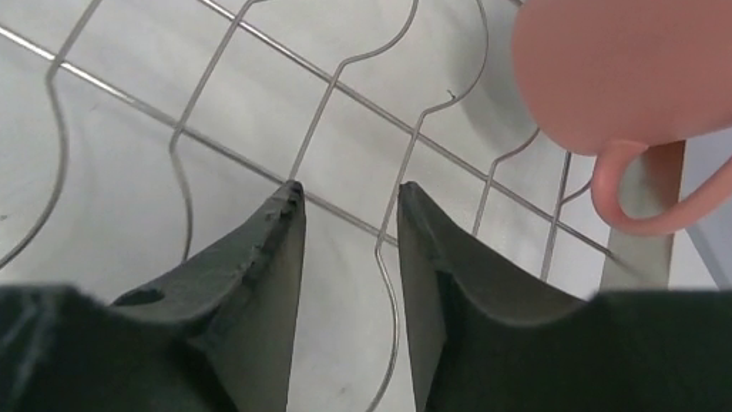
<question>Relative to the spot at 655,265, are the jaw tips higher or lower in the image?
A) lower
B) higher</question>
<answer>B) higher</answer>
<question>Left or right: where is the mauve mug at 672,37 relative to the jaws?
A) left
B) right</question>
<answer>B) right</answer>
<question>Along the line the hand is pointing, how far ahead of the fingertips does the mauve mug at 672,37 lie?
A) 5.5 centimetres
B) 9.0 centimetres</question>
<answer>A) 5.5 centimetres</answer>
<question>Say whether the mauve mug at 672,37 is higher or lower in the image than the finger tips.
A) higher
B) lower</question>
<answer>A) higher</answer>
